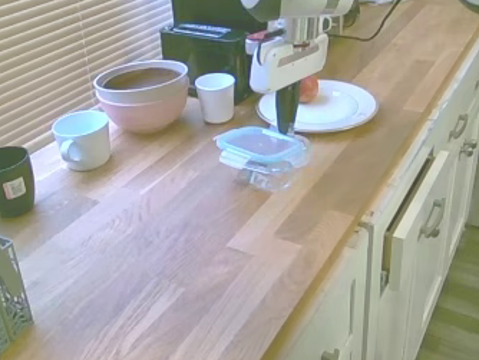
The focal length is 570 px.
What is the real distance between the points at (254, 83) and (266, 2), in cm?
17.2
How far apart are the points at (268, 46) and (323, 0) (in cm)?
12.9
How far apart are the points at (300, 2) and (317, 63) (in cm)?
24.0
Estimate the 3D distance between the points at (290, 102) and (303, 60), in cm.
7.5
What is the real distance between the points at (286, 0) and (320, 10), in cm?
7.0
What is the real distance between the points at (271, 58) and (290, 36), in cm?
5.5
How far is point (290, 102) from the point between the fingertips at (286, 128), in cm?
5.8
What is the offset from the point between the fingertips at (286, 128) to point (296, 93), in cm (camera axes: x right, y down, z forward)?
1.6, -6.1, -2.6
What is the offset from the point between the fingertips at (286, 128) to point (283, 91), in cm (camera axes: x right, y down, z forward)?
-0.9, -6.5, -4.7
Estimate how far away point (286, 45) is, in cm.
91.5
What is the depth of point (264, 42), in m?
0.892
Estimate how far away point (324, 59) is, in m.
1.032
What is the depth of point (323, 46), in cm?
101.5
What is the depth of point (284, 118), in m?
1.002
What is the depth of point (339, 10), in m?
0.828
